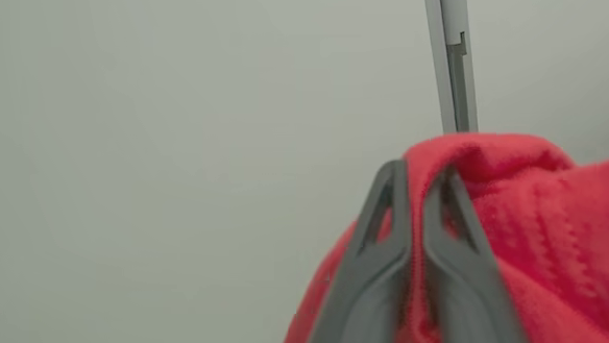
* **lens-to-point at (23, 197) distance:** 50.9 cm
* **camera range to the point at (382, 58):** 63.6 cm
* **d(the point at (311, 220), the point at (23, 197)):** 28.8 cm
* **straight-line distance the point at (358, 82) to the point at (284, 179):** 14.7 cm
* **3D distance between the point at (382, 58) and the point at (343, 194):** 17.9 cm
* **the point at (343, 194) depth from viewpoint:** 66.2 cm
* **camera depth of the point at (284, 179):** 61.9 cm
